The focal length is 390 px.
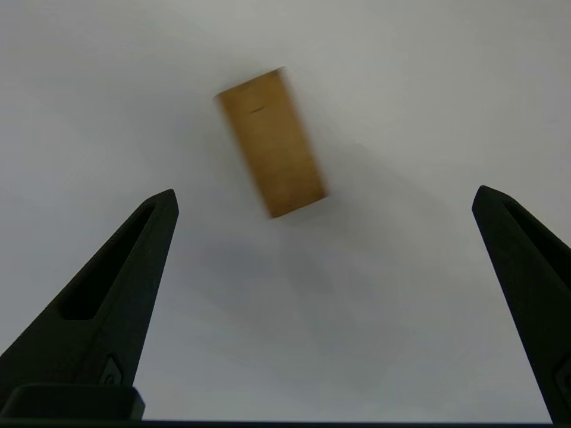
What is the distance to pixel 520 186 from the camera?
0.774 feet

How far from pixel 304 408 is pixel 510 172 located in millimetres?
206

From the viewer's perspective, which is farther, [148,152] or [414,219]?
[414,219]

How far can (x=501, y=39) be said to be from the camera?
0.688 ft

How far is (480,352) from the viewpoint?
0.882 ft

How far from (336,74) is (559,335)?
163 mm

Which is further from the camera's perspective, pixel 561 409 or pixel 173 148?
pixel 173 148

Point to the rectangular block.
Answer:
(272, 141)

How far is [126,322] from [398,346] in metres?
0.217

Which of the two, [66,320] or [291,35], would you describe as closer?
[66,320]

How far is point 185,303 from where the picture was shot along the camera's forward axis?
0.234 m

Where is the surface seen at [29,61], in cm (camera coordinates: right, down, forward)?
(-12.5, -7.5, 18.8)

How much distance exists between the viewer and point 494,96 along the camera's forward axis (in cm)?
21.8

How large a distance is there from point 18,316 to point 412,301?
0.793 ft

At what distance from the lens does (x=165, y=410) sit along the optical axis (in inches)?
10.02

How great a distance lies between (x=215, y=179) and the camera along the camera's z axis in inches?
8.43

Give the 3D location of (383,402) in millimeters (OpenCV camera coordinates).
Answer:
(70, 135, 272)

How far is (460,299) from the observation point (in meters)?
0.255
